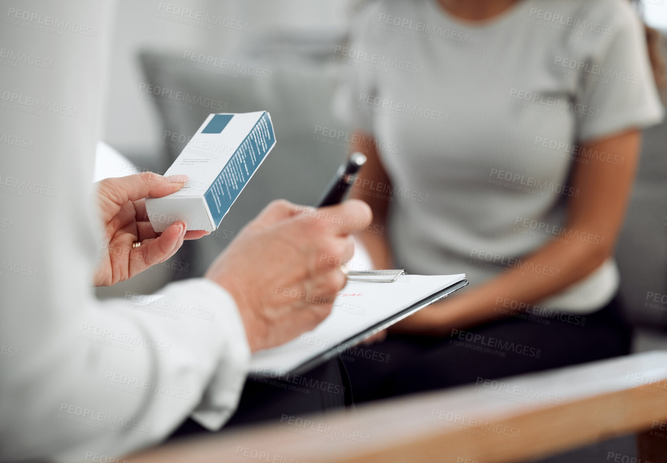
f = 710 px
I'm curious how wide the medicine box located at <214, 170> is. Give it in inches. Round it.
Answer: 2 in
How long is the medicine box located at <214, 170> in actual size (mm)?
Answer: 110 mm or so.
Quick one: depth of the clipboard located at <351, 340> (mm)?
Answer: It's about 493 mm away.
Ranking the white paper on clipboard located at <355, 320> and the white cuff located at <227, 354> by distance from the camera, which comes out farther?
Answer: the white paper on clipboard
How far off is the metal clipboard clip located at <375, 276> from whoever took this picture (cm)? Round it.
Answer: Maybe 57 cm.
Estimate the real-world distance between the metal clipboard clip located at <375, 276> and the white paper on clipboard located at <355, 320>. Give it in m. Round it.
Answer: That's roughly 0.06 m.
